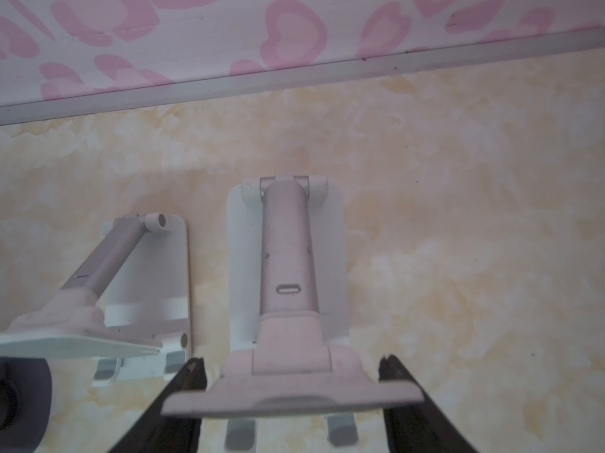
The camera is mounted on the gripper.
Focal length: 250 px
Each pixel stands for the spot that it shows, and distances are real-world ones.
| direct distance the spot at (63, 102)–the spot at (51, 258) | 143 millimeters. |
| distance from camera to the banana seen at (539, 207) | Not visible. |
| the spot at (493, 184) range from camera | 198 millimeters. |
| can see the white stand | Y. |
